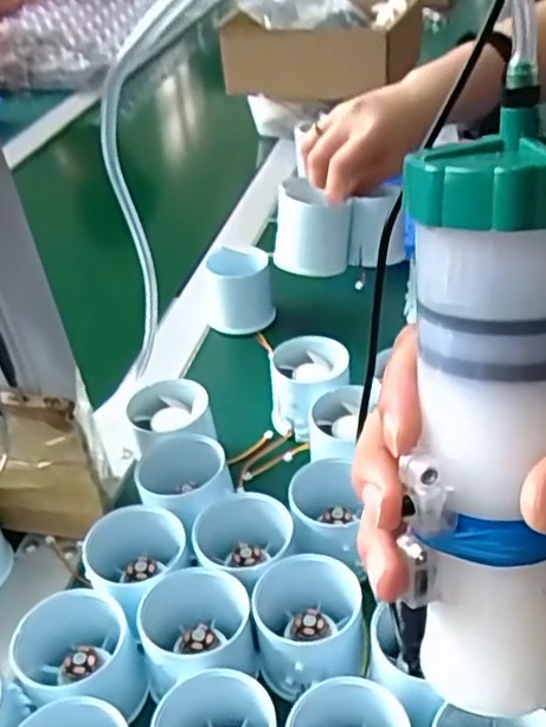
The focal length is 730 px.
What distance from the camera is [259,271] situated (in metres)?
0.597

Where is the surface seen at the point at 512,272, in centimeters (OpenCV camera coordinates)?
(6.0, -2.2, 18.1)

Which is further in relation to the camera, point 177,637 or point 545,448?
point 177,637

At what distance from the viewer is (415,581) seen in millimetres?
224

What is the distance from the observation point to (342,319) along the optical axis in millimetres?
629

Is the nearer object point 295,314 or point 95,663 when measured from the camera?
point 95,663

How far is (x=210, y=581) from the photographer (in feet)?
1.176

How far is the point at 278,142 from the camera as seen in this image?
994 millimetres

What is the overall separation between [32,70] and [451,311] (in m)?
1.200

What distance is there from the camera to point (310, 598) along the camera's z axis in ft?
1.207

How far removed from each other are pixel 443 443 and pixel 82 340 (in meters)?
1.276

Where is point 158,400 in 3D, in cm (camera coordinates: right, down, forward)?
(-7.4, 2.5, 48.1)

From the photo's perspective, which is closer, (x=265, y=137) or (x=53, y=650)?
(x=53, y=650)

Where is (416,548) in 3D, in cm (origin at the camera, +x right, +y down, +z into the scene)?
(4.5, 5.8, 22.2)

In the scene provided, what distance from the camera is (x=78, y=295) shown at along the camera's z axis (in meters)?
1.392

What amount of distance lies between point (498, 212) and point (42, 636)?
0.984ft

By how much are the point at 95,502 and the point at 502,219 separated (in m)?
0.305

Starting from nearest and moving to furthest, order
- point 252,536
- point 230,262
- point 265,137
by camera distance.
point 252,536
point 230,262
point 265,137

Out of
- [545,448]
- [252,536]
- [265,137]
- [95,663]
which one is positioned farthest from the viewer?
[265,137]

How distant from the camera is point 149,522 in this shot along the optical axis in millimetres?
396

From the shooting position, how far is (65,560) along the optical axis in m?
0.431

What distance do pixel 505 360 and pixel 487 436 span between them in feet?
0.083

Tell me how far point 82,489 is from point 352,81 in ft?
2.034
